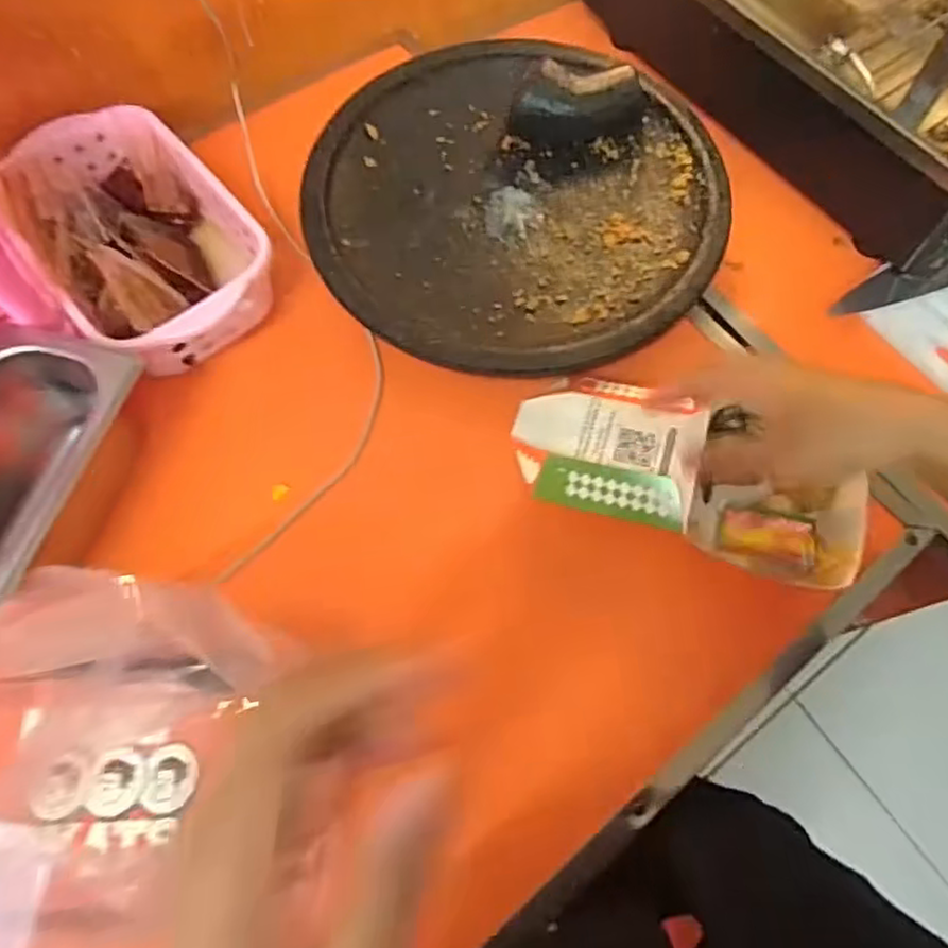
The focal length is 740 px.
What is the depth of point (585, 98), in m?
0.627
